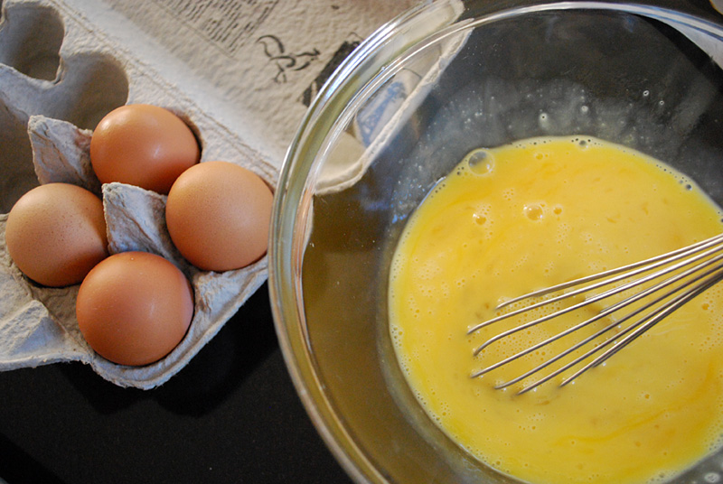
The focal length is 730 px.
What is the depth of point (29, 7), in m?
0.350
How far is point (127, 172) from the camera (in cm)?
29.9
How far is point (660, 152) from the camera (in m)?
0.296
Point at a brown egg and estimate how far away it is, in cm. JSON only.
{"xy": [135, 308], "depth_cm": 27.5}
